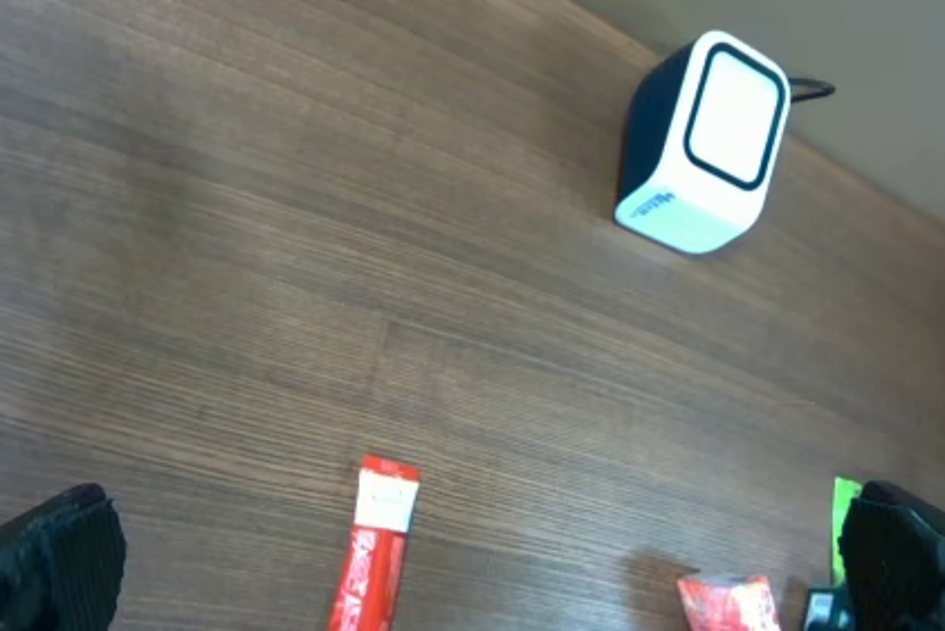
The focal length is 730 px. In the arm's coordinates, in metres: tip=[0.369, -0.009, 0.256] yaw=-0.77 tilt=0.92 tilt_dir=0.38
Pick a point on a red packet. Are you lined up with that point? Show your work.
Red packet: pixel (362, 611)
Where the gripper would land if lowered vertically: (186, 526)
Offset right in the picture ≈ 0.084 m
Offset up in the picture ≈ -0.037 m
Picture right, in the arm's axes = (cos(yaw), sin(yaw)) = (cos(-0.77), sin(-0.77)) = (0.718, -0.696)
Picture up, in the arm's axes = (-sin(yaw), cos(yaw)) = (0.696, 0.718)
Move = offset right × picture right + offset up × picture up = 0.084 × (0.718, -0.696) + (-0.037) × (0.696, 0.718) = (0.035, -0.085) m
Goal = tip + move = (0.369, -0.009) + (0.035, -0.085) = (0.404, -0.094) m
Distance to move = √(0.035² + (-0.085)²) = 0.092 m
Lined up (within 0.02 m)? 0.092 ≥ 0.02, so no
